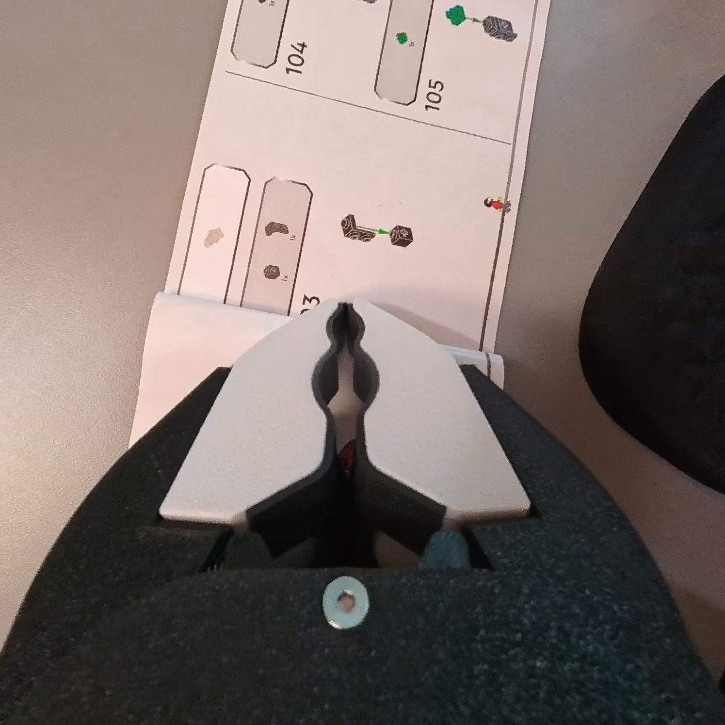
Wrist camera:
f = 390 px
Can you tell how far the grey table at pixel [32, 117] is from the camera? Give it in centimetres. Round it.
Approx. 13cm
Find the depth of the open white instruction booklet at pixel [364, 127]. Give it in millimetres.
Approx. 145mm
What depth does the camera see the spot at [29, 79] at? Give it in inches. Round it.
Approx. 5in
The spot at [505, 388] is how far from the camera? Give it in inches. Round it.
Approx. 6in
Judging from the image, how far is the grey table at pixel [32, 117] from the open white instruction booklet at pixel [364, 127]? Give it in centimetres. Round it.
Approx. 12cm
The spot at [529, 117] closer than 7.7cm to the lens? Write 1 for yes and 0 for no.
0
